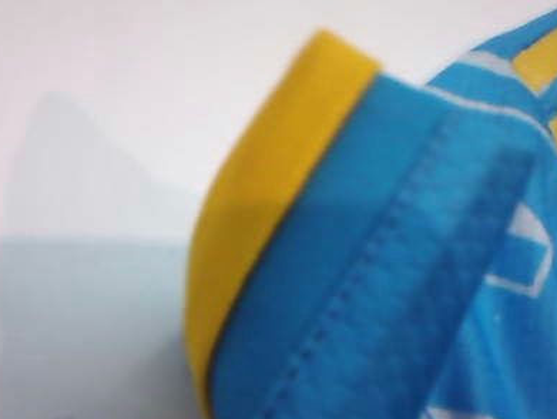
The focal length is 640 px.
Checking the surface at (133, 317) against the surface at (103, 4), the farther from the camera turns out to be the surface at (103, 4).
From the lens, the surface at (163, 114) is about 12.9 centimeters away.
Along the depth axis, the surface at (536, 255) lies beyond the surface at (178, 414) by 2.8 centimeters.
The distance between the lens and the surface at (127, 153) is 12.4 centimeters.
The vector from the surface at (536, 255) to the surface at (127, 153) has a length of 8.8 centimeters.
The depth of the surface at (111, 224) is 11.8 centimeters.
